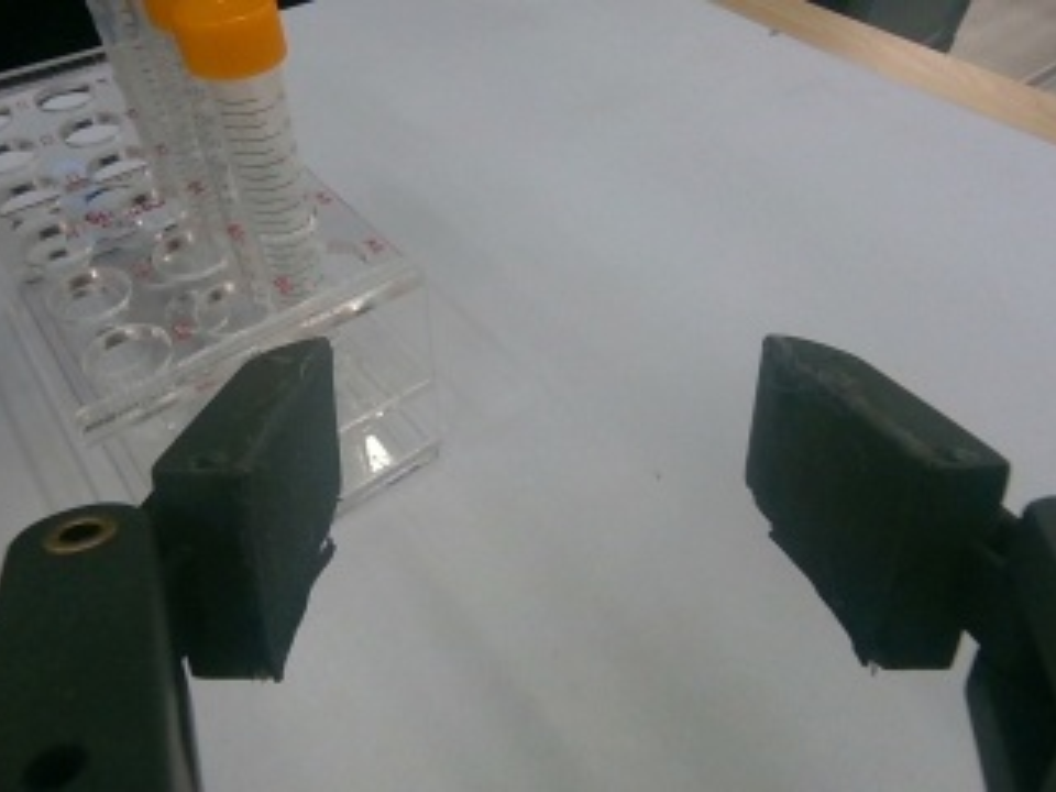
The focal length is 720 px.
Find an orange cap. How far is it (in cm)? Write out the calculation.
Location: (229, 37)
Edge pixels: (176, 39), (282, 39)
Apparent size = 282 - 176 = 106 px
Physical size ≈ 2.0 cm
Distance = focal length × physical size / apparent size = 720 × 2.0 / 106 = 13.6 cm
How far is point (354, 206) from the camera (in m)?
0.296
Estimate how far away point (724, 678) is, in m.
0.174
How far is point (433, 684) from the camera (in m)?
0.173
